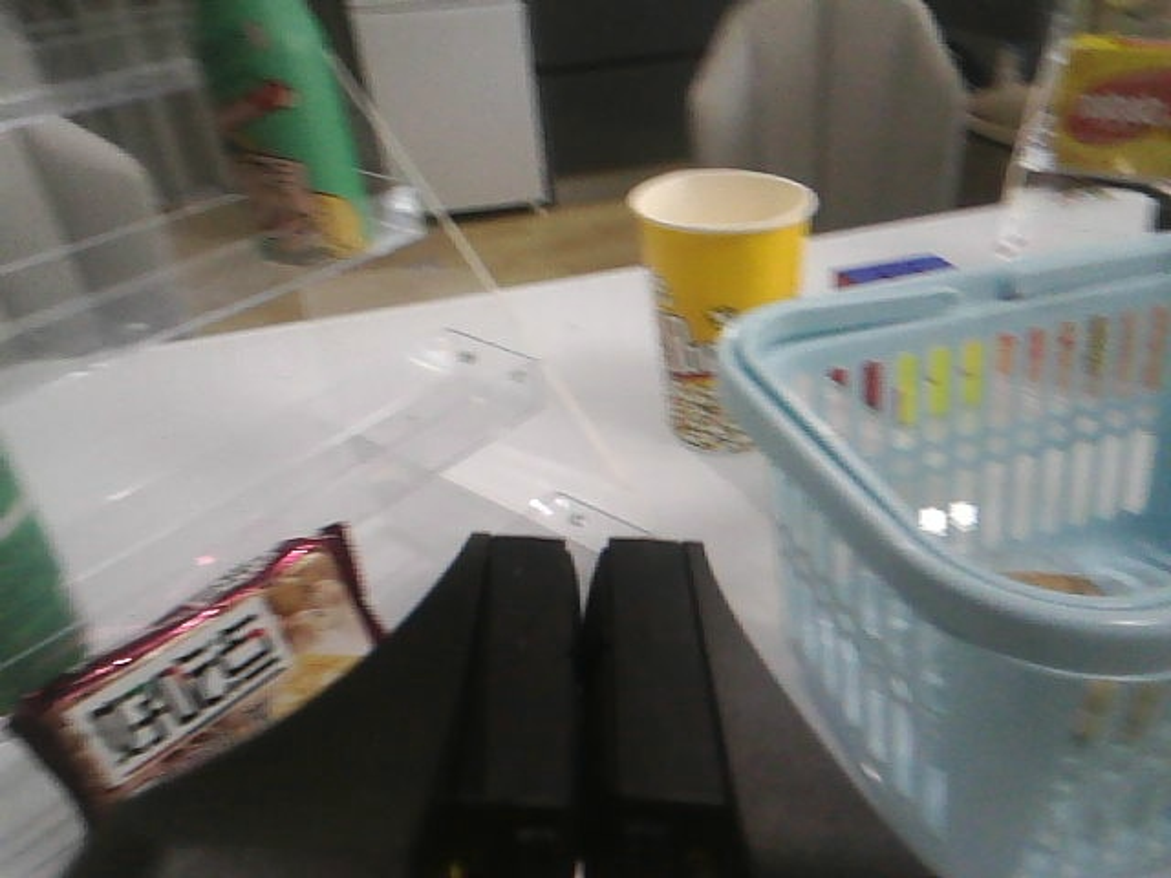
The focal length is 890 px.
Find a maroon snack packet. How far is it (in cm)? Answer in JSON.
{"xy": [246, 650], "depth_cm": 36.8}
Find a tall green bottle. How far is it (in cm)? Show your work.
Location: (282, 117)
Edges: (226, 142), (345, 108)
Span in pixels = √((345 − 226)² + (142 − 108)²) = 124 px
True span ≈ 6.4 cm
Distance = focal length × true span ÷ span in pixels = 890 × 6.4 ÷ 124 = 45.9 cm
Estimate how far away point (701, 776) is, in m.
0.073
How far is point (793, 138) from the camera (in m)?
1.731
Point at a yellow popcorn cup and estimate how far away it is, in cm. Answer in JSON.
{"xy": [721, 229], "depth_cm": 55.6}
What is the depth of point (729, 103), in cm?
165.9
